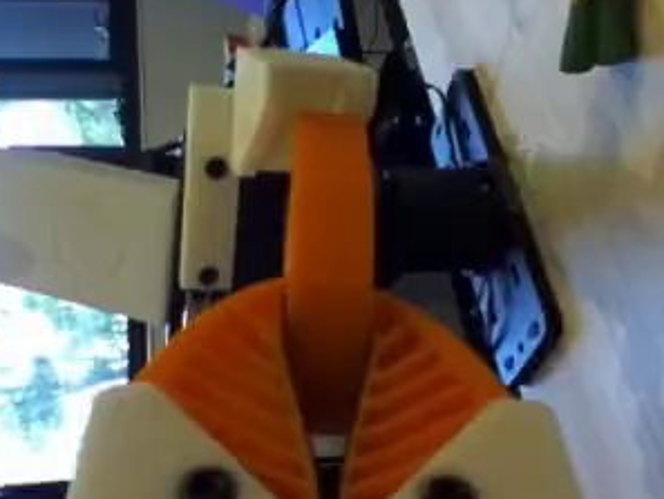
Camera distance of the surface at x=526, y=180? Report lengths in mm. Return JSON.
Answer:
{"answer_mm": 464}
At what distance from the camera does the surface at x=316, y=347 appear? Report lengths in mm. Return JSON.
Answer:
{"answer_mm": 172}
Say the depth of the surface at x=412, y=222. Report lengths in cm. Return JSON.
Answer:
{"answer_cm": 47.0}
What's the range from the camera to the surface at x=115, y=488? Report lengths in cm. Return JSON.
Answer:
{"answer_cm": 12.6}
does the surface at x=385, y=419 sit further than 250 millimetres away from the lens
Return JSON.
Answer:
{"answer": false}
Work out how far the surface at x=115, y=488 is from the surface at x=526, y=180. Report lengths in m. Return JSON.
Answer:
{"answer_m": 0.375}
